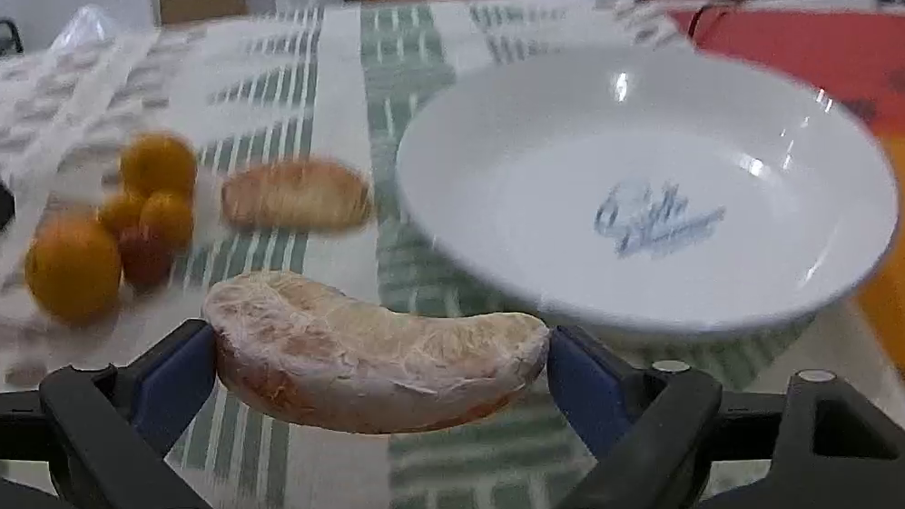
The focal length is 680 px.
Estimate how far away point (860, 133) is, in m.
0.237
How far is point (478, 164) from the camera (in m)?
0.295
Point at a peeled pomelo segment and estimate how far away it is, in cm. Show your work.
Pixel: (379, 365)
Opposite edges: (216, 335), (525, 389)
Size in pixels = sqrt((525 - 216)^2 + (389 - 335)^2) = 314 px
True size ≈ 5.9 cm
Distance = focal length * true size / size in pixels = 680 * 5.9 / 314 = 12.8 cm
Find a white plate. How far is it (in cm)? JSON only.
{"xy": [647, 197], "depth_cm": 27.6}
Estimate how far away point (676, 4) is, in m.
0.513
